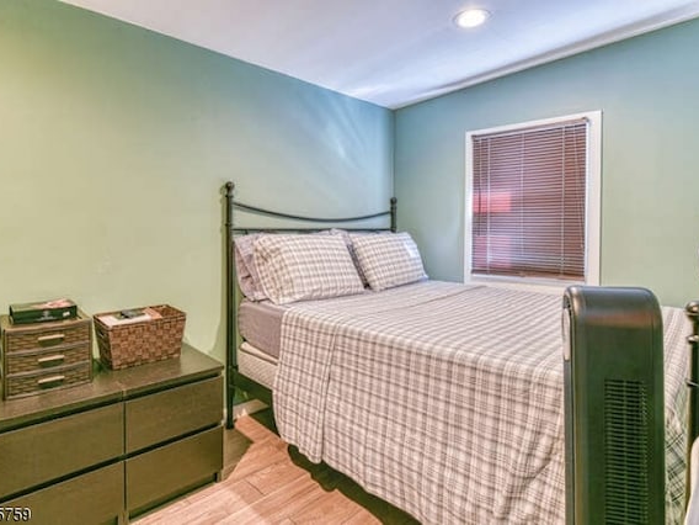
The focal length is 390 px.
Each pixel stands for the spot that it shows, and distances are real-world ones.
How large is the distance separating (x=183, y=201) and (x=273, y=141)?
30.2 inches

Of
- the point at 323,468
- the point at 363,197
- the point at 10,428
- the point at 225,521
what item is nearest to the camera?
the point at 10,428

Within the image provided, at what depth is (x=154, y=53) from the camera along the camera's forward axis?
2.18m

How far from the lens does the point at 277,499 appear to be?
1.75 meters

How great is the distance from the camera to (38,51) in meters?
1.84

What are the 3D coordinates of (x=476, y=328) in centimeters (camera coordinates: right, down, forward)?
(54, 28, 165)

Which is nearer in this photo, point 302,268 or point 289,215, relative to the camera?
point 302,268

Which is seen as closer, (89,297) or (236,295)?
(89,297)

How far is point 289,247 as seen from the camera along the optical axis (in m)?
2.35

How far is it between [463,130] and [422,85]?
18.5 inches

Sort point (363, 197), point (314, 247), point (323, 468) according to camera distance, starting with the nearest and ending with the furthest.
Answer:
point (323, 468) < point (314, 247) < point (363, 197)

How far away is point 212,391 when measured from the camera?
1809mm

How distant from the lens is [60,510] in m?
1.44

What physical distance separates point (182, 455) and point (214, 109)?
192cm

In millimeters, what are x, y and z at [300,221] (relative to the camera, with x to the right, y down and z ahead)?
(-358, -306, 2903)

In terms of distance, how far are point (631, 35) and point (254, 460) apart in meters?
3.19

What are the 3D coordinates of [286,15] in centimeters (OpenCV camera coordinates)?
(-32, -125, 199)

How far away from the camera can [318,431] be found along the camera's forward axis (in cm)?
176

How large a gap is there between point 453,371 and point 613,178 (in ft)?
6.12

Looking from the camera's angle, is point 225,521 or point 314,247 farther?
point 314,247

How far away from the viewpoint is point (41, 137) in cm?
186

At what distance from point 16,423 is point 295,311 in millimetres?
1123

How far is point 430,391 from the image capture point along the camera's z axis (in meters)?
1.39
